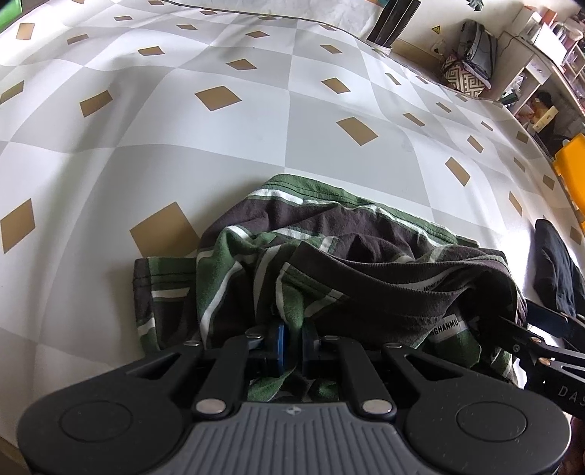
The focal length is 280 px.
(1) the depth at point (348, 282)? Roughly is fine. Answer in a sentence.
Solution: Along the camera's viewing axis, point (348, 282) is 13cm out.
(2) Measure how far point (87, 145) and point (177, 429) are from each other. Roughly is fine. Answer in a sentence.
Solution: Measured point to point, point (87, 145) and point (177, 429) are 30cm apart.
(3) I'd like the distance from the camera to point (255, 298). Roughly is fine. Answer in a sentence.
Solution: Looking through the camera, point (255, 298) is about 14cm away.
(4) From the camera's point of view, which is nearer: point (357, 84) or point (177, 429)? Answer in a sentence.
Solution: In the comparison between point (357, 84) and point (177, 429), the closer to the camera is point (177, 429).
